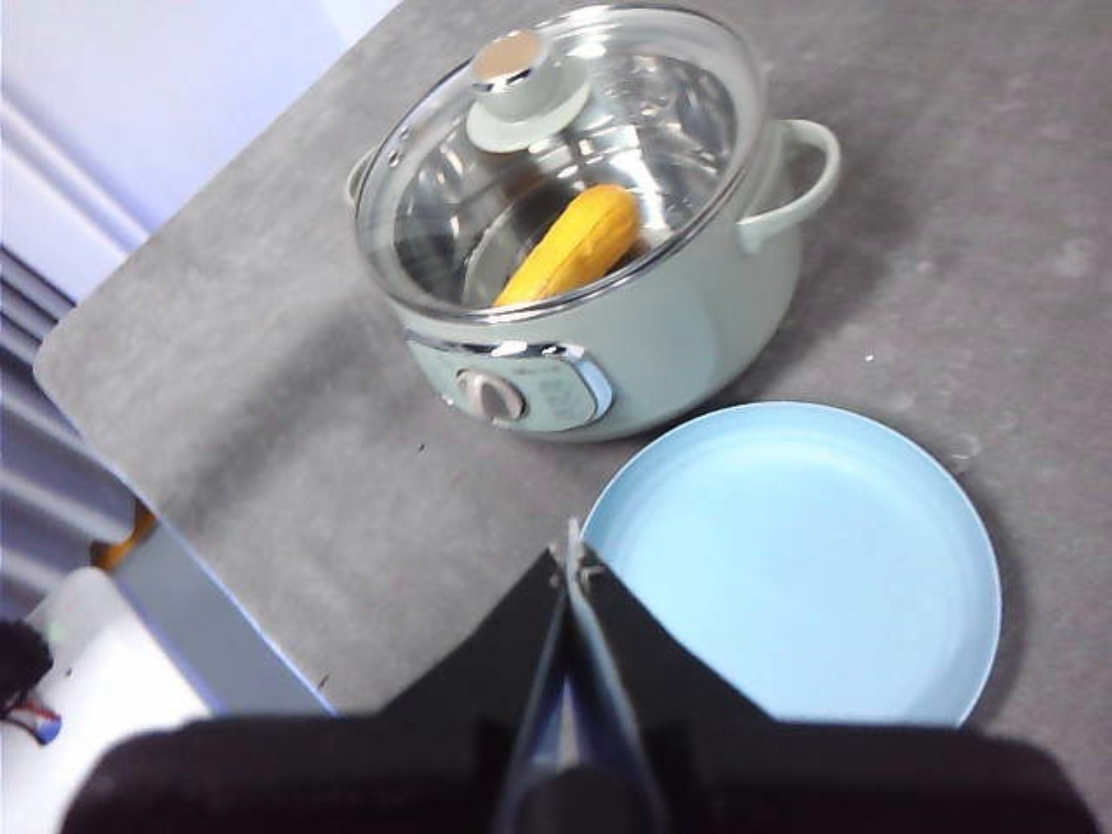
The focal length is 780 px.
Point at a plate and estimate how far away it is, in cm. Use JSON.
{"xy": [801, 546], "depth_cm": 39.4}
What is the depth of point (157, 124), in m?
1.259
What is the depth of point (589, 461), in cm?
47.5
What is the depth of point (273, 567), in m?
0.513
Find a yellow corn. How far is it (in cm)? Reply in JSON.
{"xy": [596, 230], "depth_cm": 46.5}
